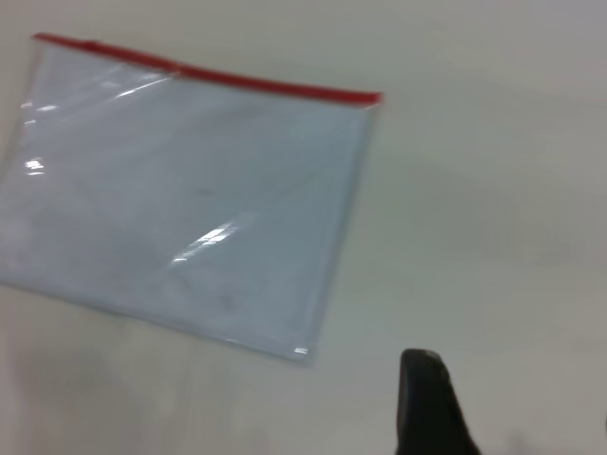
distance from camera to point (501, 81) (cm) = 46.9
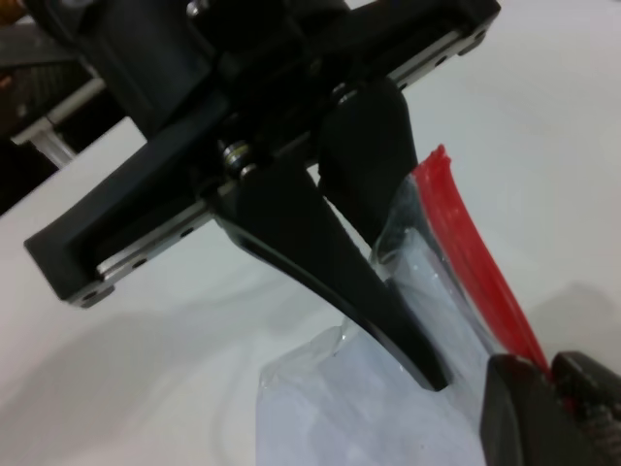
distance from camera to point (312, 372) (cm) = 35.4
